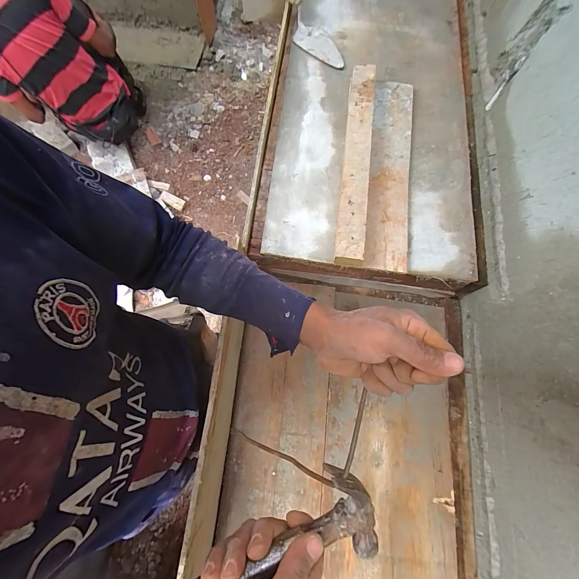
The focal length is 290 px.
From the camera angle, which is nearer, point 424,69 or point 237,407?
point 237,407

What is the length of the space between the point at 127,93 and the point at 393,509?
1.798 metres

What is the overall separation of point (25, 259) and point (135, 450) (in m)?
0.211

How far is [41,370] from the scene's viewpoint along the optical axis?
7.19 inches

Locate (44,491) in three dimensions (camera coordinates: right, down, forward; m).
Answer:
(-0.170, 0.139, 0.202)

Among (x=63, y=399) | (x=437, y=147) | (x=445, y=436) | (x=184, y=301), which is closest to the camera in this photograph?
(x=63, y=399)

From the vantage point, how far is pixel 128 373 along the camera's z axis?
0.310 m

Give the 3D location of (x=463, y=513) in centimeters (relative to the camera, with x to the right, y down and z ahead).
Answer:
(32.6, 41.9, 54.5)

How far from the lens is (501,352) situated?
0.522 meters

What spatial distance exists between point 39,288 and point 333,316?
22.8 centimetres

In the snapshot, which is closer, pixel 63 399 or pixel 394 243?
pixel 63 399

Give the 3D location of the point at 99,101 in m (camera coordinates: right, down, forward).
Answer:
(-0.854, -0.845, 1.310)

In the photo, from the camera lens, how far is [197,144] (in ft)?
5.364

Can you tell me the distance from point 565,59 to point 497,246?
0.308m

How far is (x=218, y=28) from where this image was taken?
5.935 ft

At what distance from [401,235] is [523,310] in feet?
0.790

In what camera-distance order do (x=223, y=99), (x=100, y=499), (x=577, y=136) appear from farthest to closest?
1. (x=223, y=99)
2. (x=577, y=136)
3. (x=100, y=499)

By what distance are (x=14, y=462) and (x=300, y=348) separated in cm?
49.7

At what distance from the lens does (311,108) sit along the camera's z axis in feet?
2.176

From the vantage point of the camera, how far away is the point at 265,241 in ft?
1.912

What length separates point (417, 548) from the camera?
530 millimetres

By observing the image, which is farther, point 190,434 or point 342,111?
point 342,111

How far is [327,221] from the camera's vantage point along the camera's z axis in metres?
0.599
